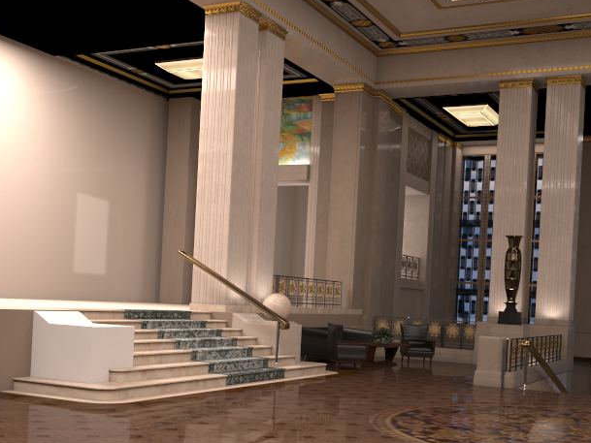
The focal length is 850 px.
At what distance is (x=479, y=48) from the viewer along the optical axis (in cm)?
1974

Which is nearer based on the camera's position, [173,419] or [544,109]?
[173,419]

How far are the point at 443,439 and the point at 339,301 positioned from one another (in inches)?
459

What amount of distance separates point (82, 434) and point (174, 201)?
15447mm

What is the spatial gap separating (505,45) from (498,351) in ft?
27.6

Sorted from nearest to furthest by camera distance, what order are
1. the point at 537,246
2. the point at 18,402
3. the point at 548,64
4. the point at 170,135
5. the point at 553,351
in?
1. the point at 18,402
2. the point at 553,351
3. the point at 548,64
4. the point at 170,135
5. the point at 537,246

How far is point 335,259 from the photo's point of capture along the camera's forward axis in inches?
794

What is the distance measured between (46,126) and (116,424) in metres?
12.3

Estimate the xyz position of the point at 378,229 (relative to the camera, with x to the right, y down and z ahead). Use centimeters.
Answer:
(203, 20, 2093)

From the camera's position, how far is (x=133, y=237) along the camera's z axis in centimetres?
2164

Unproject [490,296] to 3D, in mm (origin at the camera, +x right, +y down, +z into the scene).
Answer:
(4361, 1680, 19189)

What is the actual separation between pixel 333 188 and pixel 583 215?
8.72m

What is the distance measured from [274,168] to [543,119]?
9.96 meters

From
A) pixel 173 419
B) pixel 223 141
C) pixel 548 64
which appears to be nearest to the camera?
pixel 173 419

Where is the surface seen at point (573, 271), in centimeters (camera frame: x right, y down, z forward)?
(602, 111, 1873)

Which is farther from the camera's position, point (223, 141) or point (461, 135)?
point (461, 135)

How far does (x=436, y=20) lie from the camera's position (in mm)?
18721

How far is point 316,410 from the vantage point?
959 centimetres

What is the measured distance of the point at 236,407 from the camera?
9.47 m

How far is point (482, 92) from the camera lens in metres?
20.7

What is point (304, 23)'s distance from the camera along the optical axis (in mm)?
17260

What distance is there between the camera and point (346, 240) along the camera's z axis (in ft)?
65.9
